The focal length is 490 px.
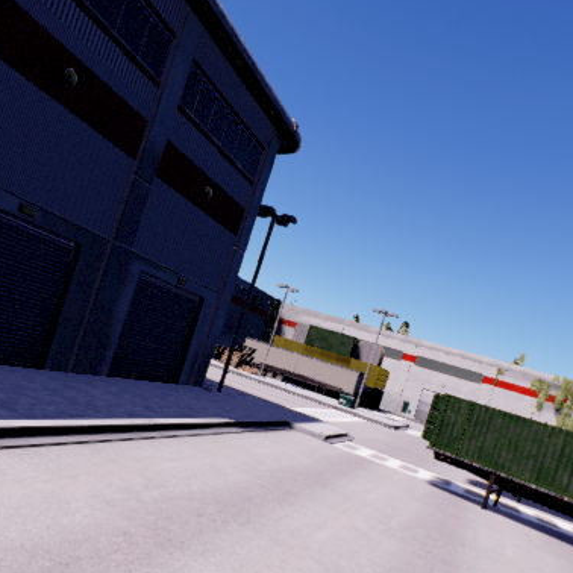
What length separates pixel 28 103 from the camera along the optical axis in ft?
46.2

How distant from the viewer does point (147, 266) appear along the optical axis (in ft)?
64.5

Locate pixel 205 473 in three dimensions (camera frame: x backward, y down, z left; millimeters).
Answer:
(-10647, 4337, 1868)

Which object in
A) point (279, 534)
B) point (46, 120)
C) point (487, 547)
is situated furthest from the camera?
point (46, 120)

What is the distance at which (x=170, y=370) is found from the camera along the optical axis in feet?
75.5

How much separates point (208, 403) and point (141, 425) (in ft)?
24.3

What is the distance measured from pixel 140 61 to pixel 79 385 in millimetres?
11027

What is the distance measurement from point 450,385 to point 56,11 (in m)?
62.4

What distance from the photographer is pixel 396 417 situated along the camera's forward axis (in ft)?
196

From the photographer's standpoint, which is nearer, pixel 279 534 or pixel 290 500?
pixel 279 534

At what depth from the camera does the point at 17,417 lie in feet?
31.5

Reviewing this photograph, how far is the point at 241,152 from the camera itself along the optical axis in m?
24.3

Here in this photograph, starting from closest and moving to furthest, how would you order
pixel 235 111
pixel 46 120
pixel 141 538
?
pixel 141 538 → pixel 46 120 → pixel 235 111

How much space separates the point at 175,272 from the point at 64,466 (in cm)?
1312

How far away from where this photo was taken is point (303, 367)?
189ft

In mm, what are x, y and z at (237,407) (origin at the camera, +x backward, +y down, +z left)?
(-21511, 5585, 2255)

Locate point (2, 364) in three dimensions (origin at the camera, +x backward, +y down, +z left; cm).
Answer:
(-1497, 253, 895)

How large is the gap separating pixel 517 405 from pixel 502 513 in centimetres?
5035

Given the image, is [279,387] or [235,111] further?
[279,387]

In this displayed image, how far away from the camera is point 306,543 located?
8282 mm

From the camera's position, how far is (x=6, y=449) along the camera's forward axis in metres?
8.39

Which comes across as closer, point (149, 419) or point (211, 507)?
point (211, 507)

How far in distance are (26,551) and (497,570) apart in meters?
9.70
